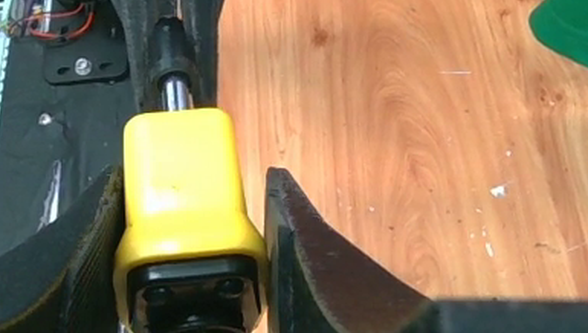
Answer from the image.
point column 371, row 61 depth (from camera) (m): 0.503
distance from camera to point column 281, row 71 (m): 0.505
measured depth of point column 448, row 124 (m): 0.480
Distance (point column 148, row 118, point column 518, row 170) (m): 0.381
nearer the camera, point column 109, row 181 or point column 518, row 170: point column 109, row 181
